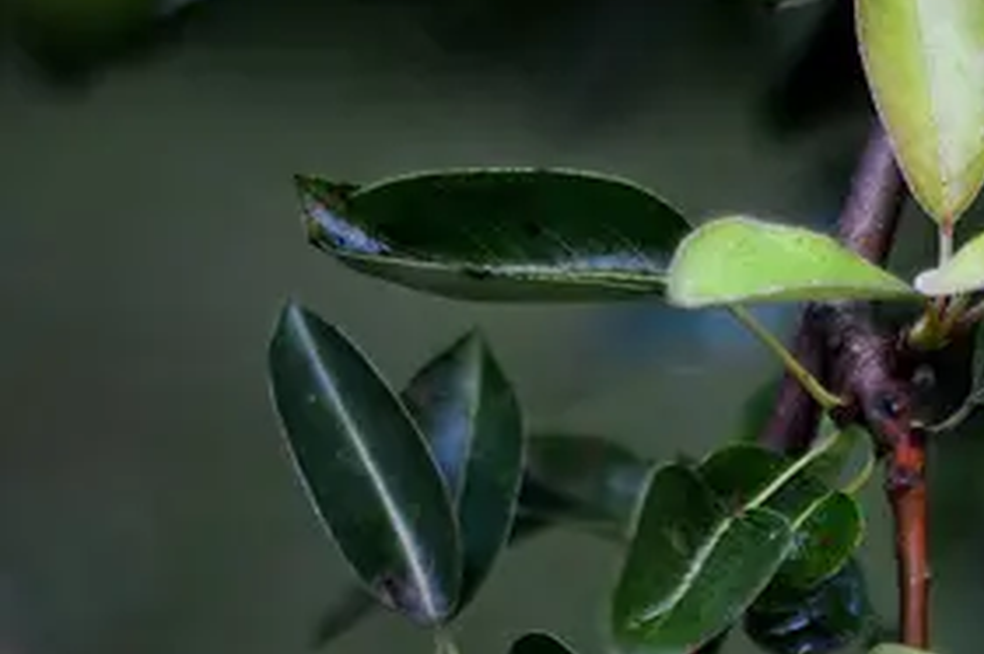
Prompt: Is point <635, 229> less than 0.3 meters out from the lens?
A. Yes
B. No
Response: B. No

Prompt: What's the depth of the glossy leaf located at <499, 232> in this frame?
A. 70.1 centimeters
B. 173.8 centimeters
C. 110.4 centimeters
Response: A. 70.1 centimeters

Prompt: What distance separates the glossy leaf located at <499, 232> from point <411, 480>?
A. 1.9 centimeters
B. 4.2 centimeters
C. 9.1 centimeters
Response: C. 9.1 centimeters

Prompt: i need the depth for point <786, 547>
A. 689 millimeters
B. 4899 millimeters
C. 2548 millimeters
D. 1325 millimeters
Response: A. 689 millimeters

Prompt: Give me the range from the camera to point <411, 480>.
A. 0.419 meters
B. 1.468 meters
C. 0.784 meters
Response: C. 0.784 meters

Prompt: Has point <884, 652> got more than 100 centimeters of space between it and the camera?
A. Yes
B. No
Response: B. No

